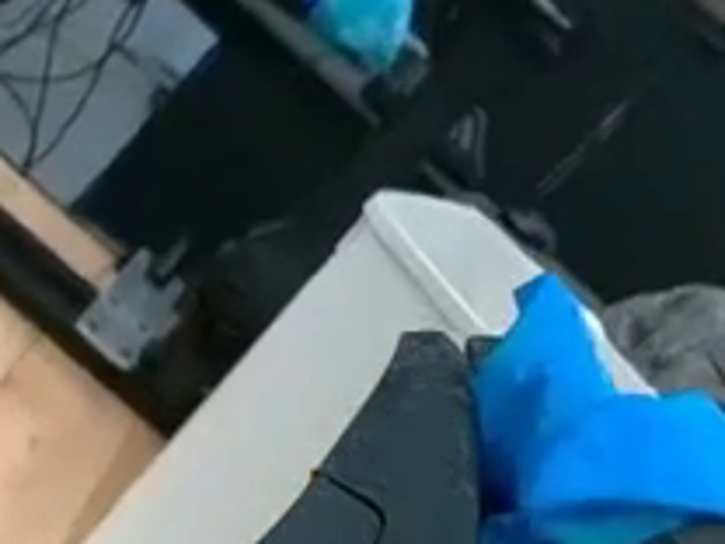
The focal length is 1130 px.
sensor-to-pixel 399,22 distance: 46 inches
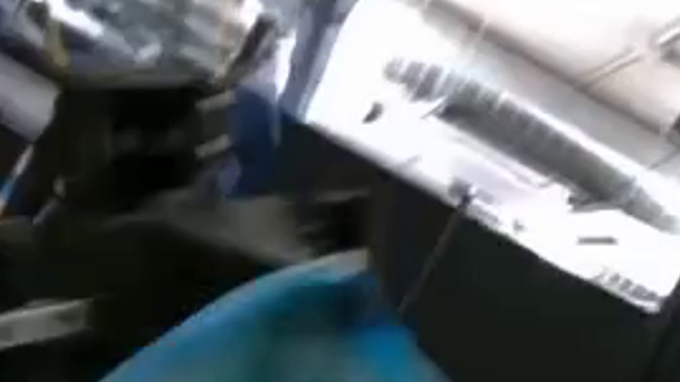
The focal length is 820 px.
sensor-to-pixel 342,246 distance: 13 inches
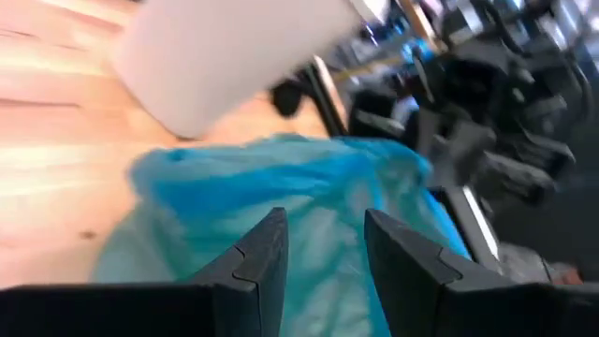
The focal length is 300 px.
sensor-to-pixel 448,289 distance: 2 inches
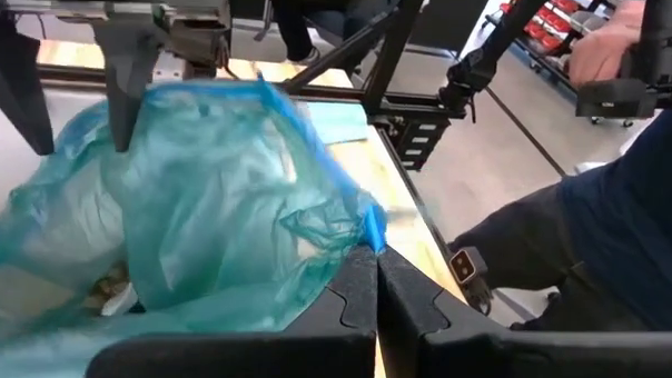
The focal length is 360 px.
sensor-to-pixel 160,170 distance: 9 inches
